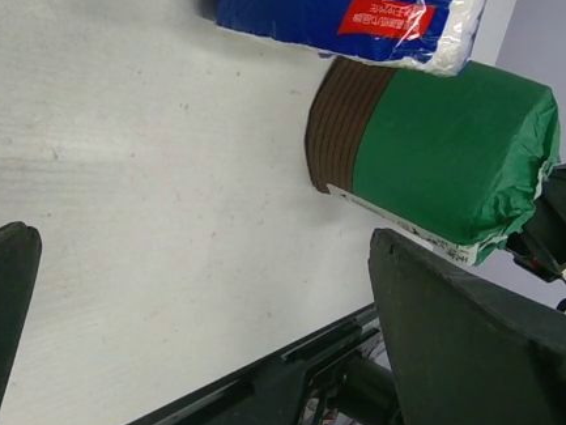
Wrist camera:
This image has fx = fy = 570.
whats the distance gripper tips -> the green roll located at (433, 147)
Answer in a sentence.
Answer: I estimate 0.217 meters.
